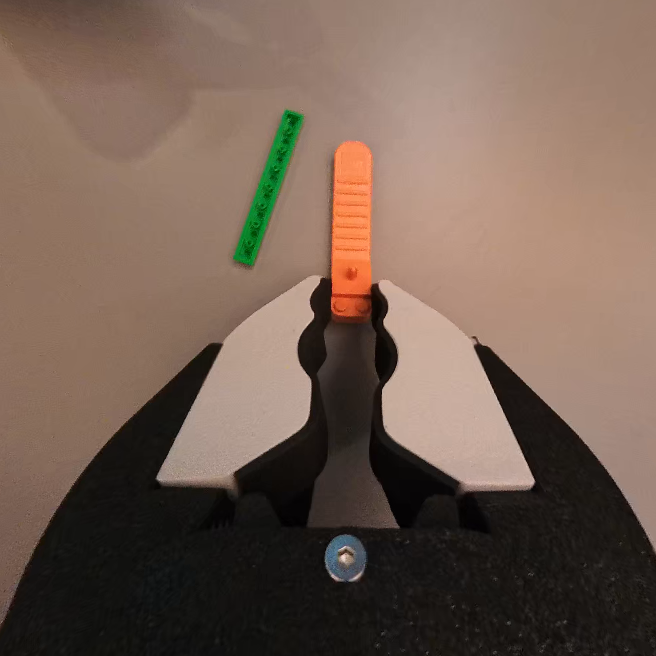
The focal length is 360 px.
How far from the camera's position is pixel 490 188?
148 mm

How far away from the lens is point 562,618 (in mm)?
44

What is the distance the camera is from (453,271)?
0.150 metres

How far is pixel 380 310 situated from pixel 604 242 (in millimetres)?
117

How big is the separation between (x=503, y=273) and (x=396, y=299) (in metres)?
0.069

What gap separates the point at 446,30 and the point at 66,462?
237 mm

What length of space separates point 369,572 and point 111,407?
5.32 inches

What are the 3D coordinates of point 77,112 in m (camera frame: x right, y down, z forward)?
(-0.099, -0.086, 0.145)

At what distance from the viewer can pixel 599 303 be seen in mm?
150

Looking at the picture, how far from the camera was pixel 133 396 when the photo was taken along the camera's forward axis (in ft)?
0.491

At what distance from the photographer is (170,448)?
71 millimetres

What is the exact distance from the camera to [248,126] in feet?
0.480

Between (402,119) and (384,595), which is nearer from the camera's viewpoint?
(384,595)

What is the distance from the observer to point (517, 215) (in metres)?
0.149

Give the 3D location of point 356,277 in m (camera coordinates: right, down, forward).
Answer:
(0.012, -0.020, 0.139)

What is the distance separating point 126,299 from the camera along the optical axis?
0.149 m

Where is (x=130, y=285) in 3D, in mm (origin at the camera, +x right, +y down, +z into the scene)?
(-78, -18, 148)

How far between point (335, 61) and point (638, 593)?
18.2 centimetres
